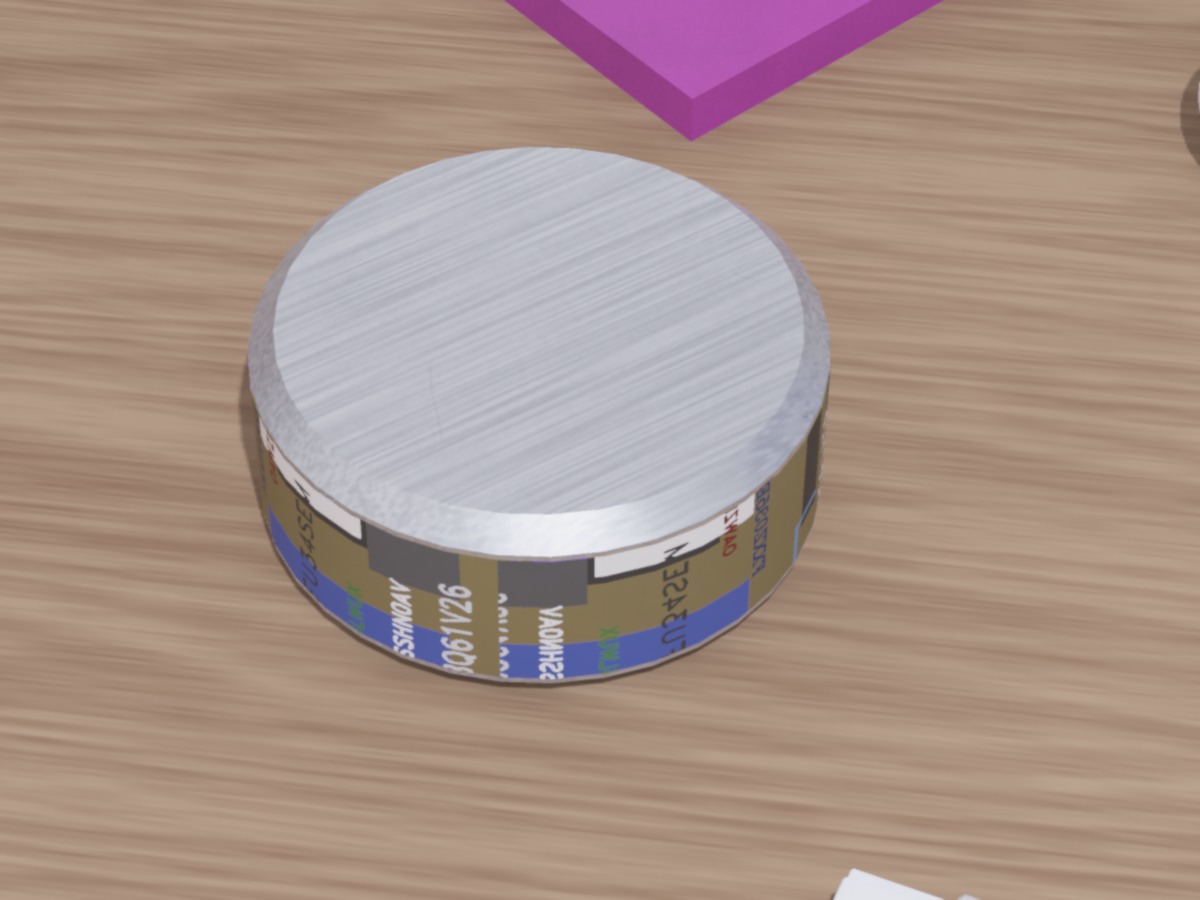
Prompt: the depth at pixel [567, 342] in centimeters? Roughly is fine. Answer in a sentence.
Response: The estimated depth of pixel [567, 342] from the camera is 46 centimetres.

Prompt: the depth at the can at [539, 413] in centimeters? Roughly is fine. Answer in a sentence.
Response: The estimated depth of the can at [539, 413] from the camera is 45 centimetres.

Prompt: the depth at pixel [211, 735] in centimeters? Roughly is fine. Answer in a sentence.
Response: The estimated depth of pixel [211, 735] from the camera is 46 centimetres.

